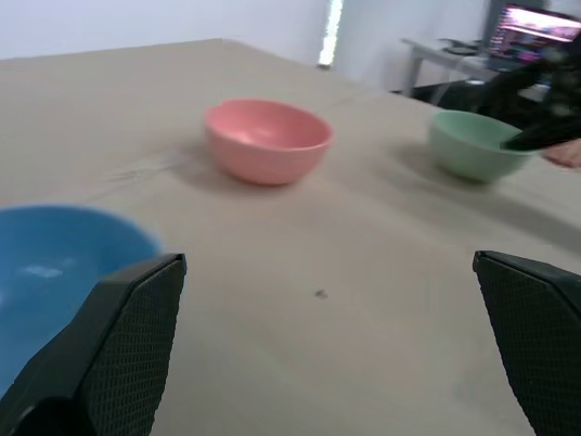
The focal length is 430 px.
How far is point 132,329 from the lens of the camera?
71 millimetres

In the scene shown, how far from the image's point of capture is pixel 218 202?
1.304 feet

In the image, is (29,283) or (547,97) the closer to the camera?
(29,283)

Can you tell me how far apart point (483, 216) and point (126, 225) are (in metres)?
0.358

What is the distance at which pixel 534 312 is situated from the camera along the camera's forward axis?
0.078 metres

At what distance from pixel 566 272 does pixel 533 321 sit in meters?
0.011

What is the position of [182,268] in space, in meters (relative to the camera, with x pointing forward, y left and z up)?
(0.103, 0.026, -0.012)

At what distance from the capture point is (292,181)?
43.7 centimetres

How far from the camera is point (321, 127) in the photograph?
453 millimetres

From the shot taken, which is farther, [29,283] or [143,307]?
[29,283]

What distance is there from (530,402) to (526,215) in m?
0.445

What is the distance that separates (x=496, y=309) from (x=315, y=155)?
1.079 ft

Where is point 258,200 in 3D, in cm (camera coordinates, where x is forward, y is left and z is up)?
(41.1, 3.0, 1.7)

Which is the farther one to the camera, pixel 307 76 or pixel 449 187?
pixel 307 76

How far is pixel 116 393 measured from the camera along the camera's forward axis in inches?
2.56

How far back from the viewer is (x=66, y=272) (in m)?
0.273

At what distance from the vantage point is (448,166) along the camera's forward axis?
51.5 cm

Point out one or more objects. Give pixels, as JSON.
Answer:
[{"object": "green bowl", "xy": [479, 144]}, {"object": "lit monitor", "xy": [531, 23]}]
